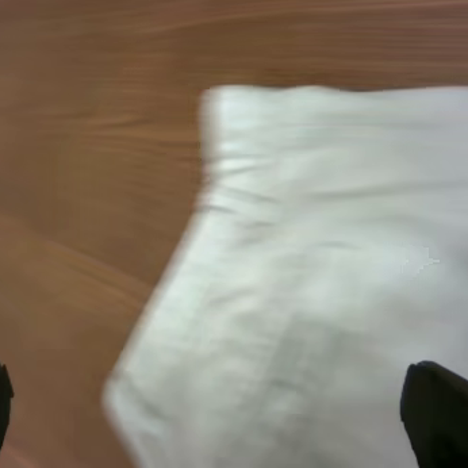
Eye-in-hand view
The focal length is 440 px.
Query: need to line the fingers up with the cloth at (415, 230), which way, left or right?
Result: right
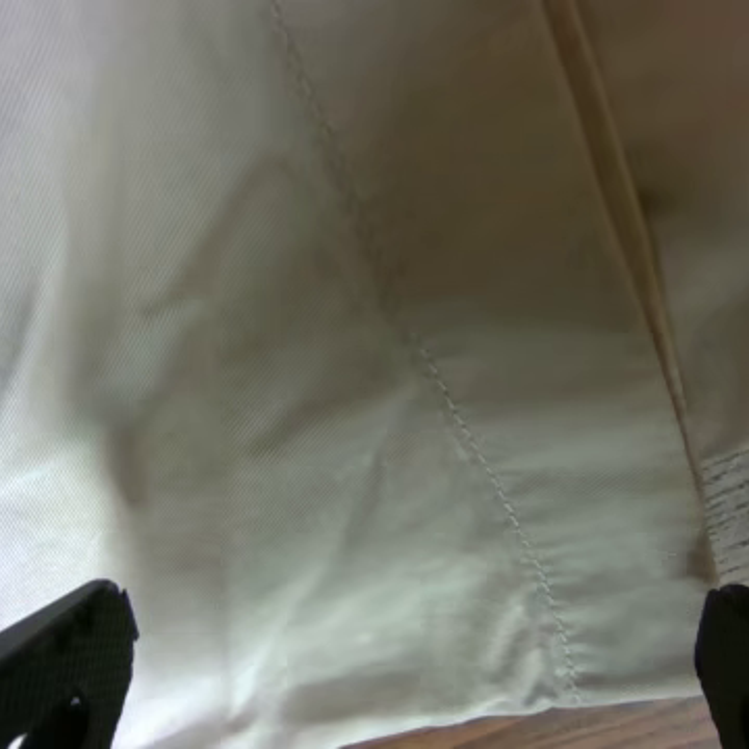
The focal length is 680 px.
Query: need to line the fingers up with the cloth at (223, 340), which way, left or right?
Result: left
